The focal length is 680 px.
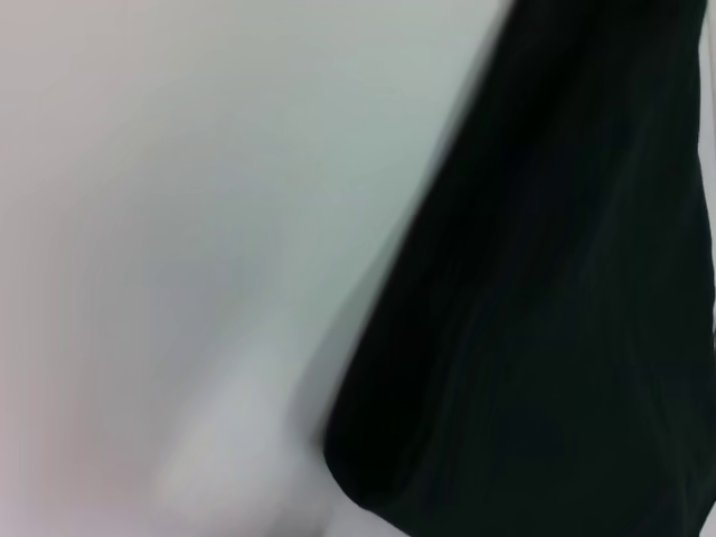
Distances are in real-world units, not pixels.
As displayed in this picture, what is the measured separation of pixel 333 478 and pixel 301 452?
0.021m

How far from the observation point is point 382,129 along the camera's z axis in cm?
17.3

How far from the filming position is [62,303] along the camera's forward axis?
0.117m

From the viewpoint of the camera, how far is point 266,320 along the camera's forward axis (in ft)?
0.507

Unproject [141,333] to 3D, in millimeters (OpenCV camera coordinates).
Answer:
(-40, 12, 131)

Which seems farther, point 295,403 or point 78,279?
point 295,403

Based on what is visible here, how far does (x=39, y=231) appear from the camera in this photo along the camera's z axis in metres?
0.112

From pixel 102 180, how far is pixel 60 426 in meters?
0.044

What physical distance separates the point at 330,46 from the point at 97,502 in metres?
0.107

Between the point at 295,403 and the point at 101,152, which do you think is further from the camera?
the point at 295,403

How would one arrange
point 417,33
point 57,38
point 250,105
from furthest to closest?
point 417,33, point 250,105, point 57,38

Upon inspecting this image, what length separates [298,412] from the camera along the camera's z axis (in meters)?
0.170

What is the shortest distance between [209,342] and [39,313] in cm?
3.7

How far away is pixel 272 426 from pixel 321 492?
0.107ft

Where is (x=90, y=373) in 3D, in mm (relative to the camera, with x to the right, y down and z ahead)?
(-47, 18, 124)

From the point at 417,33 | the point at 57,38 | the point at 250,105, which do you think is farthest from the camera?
the point at 417,33

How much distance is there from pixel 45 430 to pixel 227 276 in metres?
0.045

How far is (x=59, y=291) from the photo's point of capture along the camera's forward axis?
0.383 ft

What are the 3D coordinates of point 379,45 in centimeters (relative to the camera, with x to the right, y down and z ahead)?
(0.7, -5.5, 16.6)

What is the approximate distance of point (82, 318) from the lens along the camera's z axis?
0.121 meters

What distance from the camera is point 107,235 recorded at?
0.121m

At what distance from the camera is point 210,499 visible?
153mm

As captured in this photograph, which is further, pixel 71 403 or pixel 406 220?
pixel 406 220
